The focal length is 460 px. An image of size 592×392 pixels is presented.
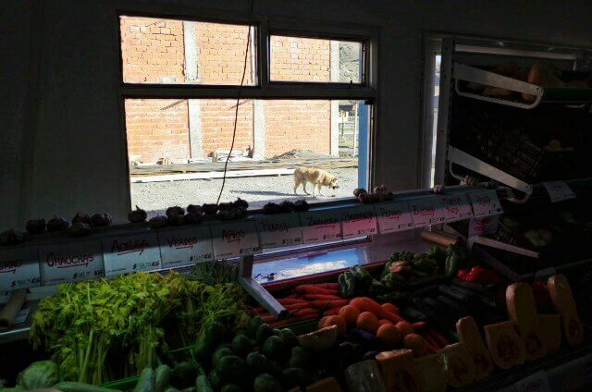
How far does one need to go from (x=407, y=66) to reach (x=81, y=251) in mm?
2890

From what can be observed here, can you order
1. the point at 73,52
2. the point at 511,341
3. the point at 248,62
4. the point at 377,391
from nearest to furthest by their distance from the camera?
the point at 377,391 → the point at 511,341 → the point at 73,52 → the point at 248,62

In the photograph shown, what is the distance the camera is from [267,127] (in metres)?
3.47

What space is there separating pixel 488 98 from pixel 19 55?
292 cm

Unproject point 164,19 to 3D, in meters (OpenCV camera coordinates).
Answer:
(-0.83, -1.11, 2.92)

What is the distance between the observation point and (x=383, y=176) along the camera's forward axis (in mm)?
3777

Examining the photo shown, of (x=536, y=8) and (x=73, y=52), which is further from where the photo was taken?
(x=536, y=8)

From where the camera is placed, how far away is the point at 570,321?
2508 millimetres

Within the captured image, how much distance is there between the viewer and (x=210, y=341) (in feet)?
6.03

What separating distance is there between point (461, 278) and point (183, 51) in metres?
2.31

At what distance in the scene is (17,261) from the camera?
5.42 ft

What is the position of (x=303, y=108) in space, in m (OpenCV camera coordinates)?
(0.06, -0.67, 3.56)

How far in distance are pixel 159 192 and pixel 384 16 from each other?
215cm

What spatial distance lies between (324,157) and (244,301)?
5.73 feet

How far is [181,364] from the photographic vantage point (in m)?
1.74

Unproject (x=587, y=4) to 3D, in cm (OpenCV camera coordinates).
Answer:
(304, -200, 482)

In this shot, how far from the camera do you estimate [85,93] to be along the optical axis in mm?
2725

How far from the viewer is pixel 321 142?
380 centimetres

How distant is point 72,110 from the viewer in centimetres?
271

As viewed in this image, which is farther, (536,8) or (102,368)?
(536,8)

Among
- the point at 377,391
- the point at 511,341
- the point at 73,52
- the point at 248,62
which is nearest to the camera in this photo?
the point at 377,391

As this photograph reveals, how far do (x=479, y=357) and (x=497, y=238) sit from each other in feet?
4.73

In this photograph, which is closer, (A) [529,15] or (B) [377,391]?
(B) [377,391]
